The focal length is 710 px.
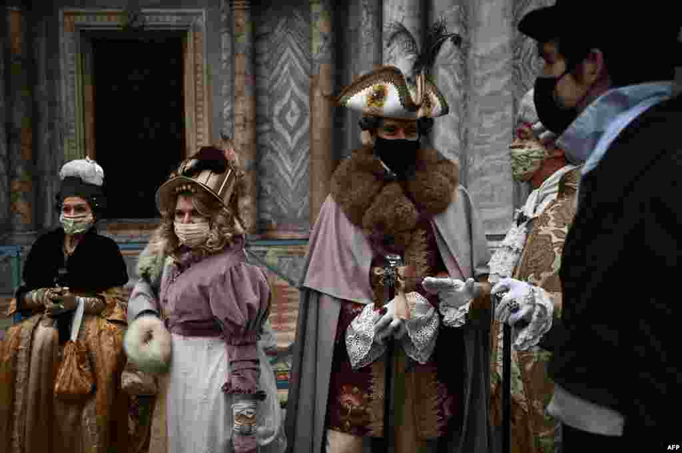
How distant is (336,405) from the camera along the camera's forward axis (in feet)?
11.0

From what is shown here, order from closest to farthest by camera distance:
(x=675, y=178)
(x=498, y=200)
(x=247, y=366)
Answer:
(x=675, y=178) < (x=247, y=366) < (x=498, y=200)

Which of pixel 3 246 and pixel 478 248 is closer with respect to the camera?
pixel 478 248

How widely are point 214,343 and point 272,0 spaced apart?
6.81 metres

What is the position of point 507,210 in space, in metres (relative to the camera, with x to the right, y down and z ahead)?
(1.37, -0.13, 5.81)

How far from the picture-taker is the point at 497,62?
5.86 m

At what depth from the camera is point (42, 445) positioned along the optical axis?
3678 millimetres

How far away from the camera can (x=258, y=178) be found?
9078 millimetres

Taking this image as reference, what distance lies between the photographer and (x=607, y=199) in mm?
1401

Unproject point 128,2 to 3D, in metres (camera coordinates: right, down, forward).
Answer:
(-2.61, -2.75, 8.69)

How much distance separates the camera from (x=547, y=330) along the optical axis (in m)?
2.28

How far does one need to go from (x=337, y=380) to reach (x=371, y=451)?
382mm

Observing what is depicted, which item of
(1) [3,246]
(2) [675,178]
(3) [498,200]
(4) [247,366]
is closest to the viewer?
(2) [675,178]

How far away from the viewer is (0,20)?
28.1ft

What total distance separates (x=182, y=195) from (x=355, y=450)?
1429mm

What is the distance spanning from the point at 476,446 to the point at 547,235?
44.1 inches

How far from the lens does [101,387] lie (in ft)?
12.3

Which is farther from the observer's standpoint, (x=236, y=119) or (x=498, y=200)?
(x=236, y=119)

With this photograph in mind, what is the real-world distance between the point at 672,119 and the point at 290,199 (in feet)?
25.7

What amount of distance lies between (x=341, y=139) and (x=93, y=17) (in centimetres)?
341

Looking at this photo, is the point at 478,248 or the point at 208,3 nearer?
the point at 478,248

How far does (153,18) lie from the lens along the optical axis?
28.8 feet

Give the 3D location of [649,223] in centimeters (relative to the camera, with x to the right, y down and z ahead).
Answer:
(58, -1, 133)
